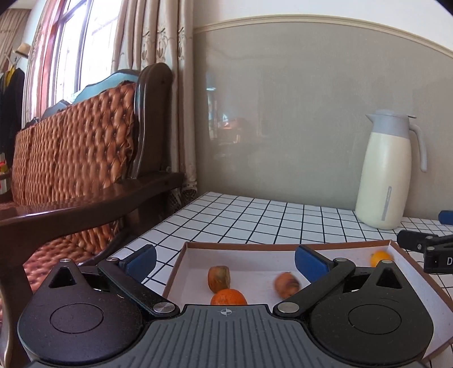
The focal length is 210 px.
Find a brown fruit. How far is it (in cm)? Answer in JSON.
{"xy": [217, 274], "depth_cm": 24.6}
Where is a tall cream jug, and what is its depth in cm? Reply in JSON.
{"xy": [386, 171], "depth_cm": 36.5}
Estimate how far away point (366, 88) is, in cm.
43.7
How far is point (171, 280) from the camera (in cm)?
21.8
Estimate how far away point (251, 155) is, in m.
0.622
